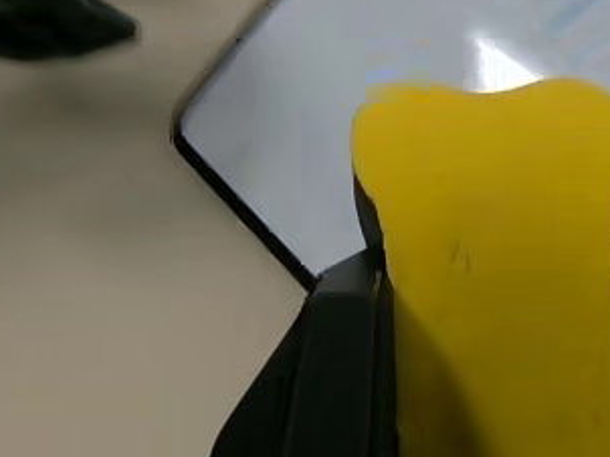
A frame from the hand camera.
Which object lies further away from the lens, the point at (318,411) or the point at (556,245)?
the point at (556,245)
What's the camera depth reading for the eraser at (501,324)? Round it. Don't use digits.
nine centimetres
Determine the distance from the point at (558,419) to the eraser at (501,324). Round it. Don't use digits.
one centimetre
